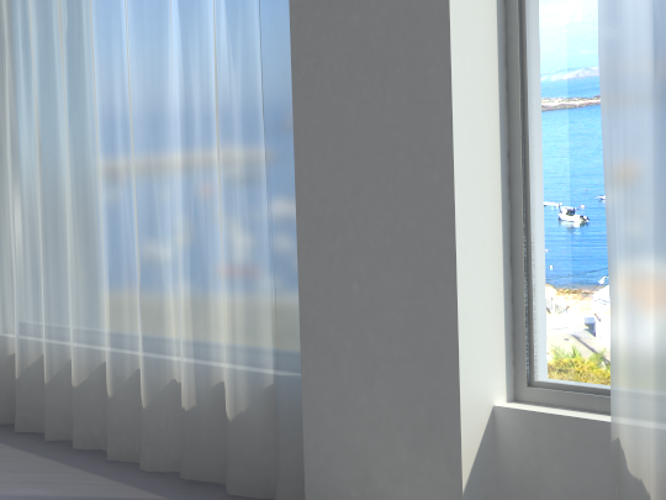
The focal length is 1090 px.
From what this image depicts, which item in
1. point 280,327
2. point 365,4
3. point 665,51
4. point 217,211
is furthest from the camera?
point 217,211

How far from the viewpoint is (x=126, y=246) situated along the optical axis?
4957mm

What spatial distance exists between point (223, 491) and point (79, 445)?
3.77ft

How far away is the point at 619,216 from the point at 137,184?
2382 millimetres

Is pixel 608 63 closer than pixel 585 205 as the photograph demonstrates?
Yes

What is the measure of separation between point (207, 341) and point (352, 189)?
117 cm

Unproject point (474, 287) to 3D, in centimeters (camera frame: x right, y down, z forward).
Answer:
(43, 11, 339)

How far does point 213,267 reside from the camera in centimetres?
447

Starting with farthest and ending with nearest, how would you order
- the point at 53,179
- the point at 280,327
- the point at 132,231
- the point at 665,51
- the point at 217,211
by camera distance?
the point at 53,179, the point at 132,231, the point at 217,211, the point at 280,327, the point at 665,51

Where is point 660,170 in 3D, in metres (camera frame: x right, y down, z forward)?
(0.83, -0.20, 2.87)

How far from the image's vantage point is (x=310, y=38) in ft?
12.5

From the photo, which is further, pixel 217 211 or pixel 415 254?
pixel 217 211

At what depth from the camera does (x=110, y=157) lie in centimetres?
498

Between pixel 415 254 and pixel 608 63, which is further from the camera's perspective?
pixel 415 254

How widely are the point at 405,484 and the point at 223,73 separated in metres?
1.74

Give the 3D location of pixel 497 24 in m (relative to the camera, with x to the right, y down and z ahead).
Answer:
(0.51, -0.70, 3.46)

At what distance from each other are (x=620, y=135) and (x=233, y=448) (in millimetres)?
2050

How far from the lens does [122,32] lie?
4941 mm

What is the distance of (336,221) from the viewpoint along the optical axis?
12.3 ft

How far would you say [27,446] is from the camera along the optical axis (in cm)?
545

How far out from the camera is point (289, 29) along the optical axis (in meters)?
3.99

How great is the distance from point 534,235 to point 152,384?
6.62 feet

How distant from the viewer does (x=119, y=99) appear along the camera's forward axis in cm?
495
